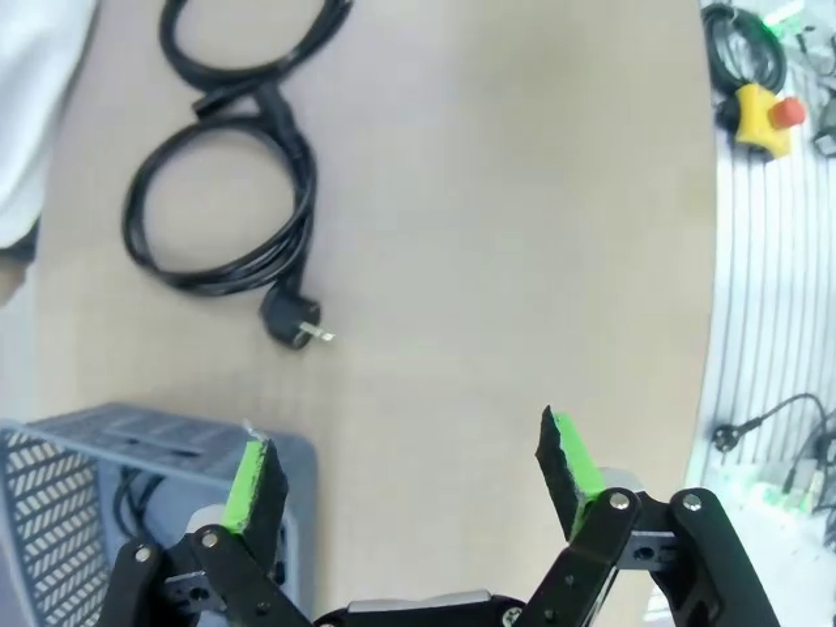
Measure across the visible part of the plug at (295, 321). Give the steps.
Physical size ≈ 5.6 cm
Opposite edges: (262, 304), (332, 340)
Size in pixels = sqrt((332 - 262)^2 + (340 - 304)^2) = 79 px
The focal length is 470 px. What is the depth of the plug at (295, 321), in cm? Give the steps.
Distance = focal length * physical size / size in pixels = 470 * 5.6 / 79 = 33.3 cm
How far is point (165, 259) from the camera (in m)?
0.334
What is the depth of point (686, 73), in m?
0.341
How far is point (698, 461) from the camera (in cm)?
50.6
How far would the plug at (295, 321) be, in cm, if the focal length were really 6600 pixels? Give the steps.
Distance = focal length * physical size / size in pixels = 6600 * 5.6 / 79 = 467.8 cm
